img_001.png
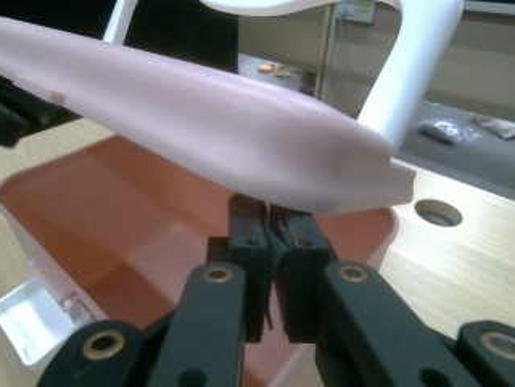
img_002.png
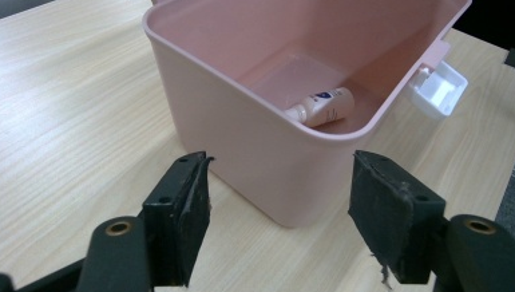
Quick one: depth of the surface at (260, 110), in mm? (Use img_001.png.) Approx. 79 millimeters
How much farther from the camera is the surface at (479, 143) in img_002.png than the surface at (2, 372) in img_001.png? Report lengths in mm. 67 millimeters
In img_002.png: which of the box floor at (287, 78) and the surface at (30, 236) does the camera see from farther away The box floor at (287, 78)
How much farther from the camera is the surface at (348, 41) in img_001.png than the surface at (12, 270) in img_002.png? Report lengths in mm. 1386 millimeters
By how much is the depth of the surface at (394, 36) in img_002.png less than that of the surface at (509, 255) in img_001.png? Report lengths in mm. 74 millimeters
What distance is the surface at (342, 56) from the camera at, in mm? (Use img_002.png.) Approx. 337 millimeters
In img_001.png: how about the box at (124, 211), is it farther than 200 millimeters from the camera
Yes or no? Yes
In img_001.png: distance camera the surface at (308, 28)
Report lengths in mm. Approx. 1711 millimeters
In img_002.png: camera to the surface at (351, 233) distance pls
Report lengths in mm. Approx. 241 millimeters
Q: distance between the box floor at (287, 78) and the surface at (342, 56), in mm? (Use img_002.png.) Approx. 67 millimeters
